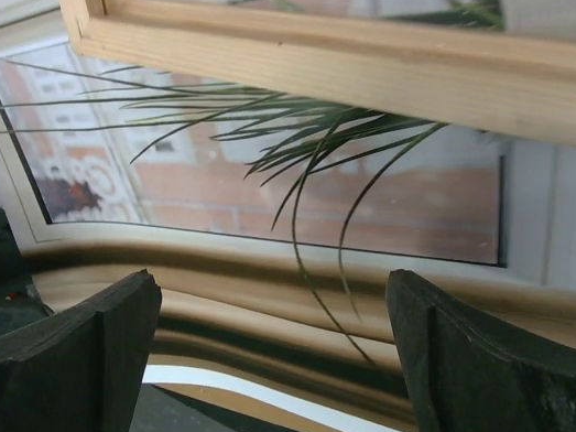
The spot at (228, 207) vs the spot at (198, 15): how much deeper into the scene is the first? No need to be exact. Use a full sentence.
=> With the spot at (198, 15) set to zero depth, the spot at (228, 207) sits at 5 cm.
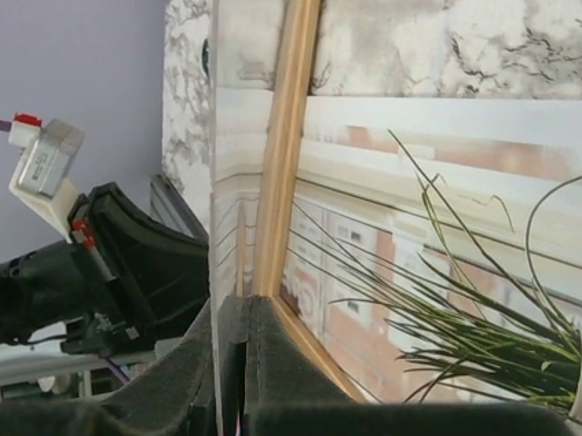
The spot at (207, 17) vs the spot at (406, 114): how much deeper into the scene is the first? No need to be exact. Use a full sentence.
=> With the spot at (406, 114) set to zero depth, the spot at (207, 17) sits at 26 cm.
